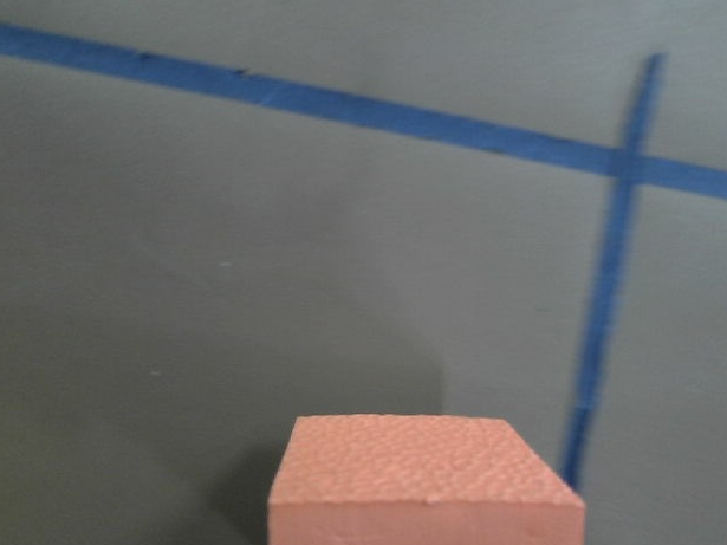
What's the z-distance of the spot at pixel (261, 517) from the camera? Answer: Roughly 0.178m.
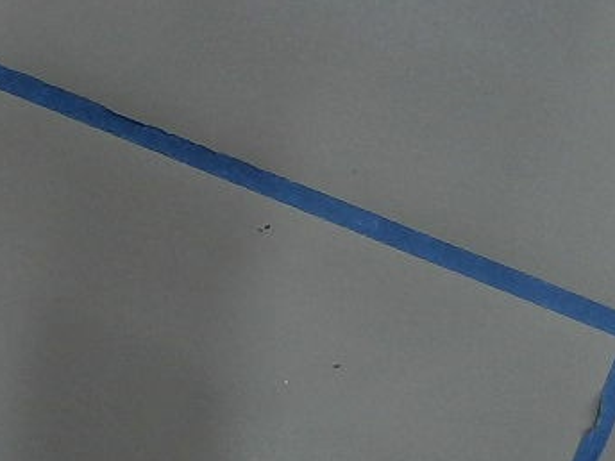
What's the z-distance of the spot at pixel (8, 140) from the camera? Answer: Roughly 0.339m.
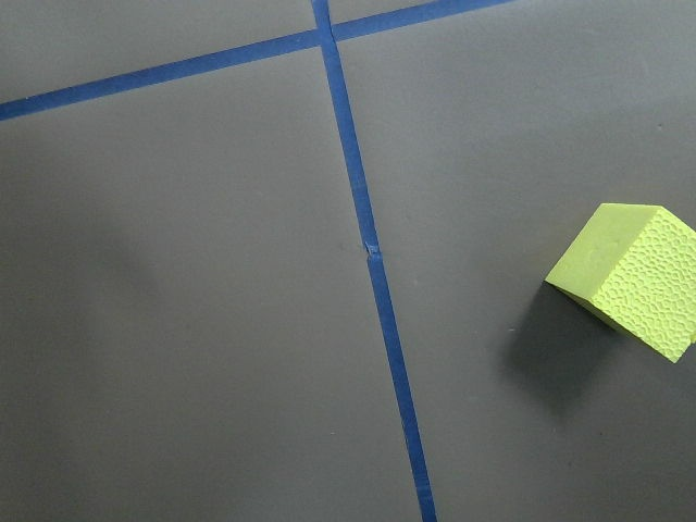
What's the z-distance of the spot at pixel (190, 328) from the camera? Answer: Roughly 0.327m.
